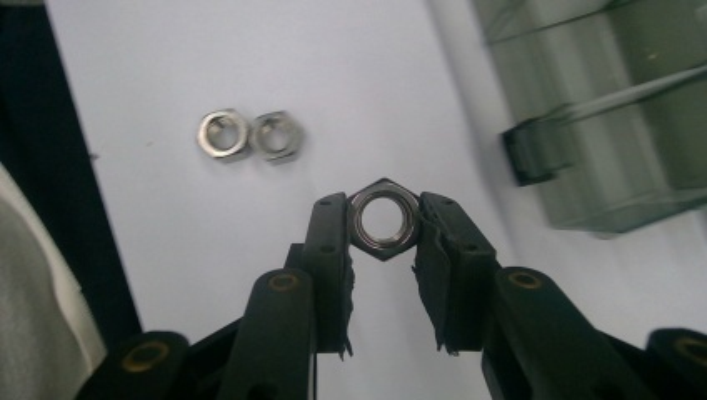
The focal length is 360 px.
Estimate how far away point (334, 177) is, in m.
0.169
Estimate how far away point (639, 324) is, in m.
0.171
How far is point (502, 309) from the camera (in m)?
0.064
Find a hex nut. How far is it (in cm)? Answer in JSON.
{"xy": [224, 119], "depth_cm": 16.3}
